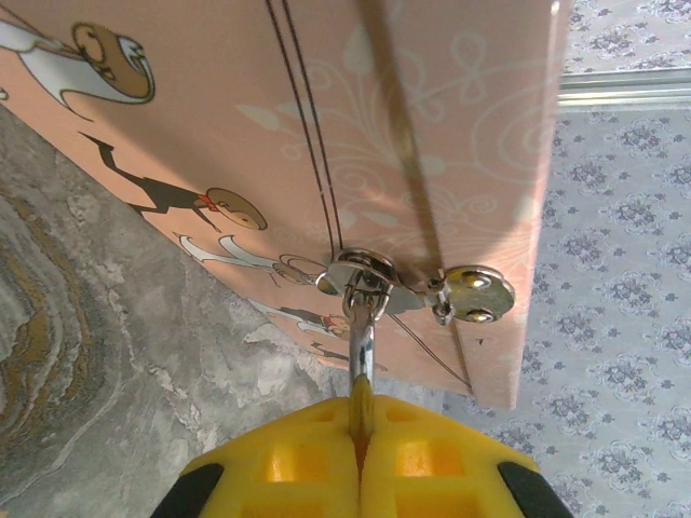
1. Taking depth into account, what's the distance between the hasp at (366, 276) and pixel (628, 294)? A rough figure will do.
63cm.
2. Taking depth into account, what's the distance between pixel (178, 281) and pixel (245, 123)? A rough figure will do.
6cm.
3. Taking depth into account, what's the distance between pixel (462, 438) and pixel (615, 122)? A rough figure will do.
73cm.
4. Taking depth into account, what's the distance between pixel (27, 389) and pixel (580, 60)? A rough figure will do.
73cm.
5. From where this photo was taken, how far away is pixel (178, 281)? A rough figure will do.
11cm.
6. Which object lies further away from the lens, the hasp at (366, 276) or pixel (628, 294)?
Pixel (628, 294).
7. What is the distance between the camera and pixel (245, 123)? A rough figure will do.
6cm.
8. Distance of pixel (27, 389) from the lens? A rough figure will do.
8cm.
